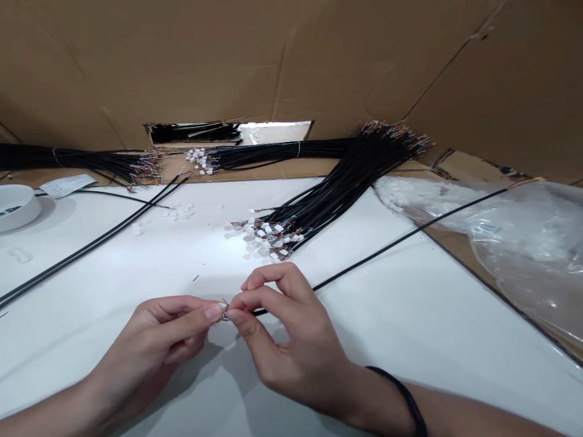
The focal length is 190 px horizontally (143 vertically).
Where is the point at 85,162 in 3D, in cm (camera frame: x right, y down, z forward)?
(-42.2, -15.8, 29.3)

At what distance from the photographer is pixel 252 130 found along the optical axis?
60.5cm

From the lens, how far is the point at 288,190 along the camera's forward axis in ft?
1.339

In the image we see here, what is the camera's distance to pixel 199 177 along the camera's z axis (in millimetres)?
372

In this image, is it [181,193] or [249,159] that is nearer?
[181,193]

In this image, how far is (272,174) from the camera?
43.5 cm

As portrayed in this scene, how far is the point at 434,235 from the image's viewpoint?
1.264 feet

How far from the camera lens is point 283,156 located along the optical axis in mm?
474

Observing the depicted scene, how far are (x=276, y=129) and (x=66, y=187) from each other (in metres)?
0.624

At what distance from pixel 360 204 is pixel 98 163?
54.0cm

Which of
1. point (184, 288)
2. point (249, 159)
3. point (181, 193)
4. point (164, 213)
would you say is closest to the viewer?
point (184, 288)

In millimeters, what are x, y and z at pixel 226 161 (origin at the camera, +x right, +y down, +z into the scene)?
(-138, -166, 401)

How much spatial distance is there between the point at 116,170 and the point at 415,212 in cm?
56.3

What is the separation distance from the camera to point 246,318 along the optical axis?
0.145 m

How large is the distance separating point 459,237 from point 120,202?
0.566m

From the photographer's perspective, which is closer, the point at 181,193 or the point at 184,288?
the point at 184,288

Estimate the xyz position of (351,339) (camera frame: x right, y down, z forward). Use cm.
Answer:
(5.7, 16.2, 22.5)

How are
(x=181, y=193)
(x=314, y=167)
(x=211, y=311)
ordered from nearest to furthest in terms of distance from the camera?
(x=211, y=311)
(x=181, y=193)
(x=314, y=167)

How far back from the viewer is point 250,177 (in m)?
0.410

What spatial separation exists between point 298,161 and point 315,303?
42.9cm

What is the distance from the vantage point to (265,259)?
0.271 meters

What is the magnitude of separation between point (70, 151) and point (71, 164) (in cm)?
3.9
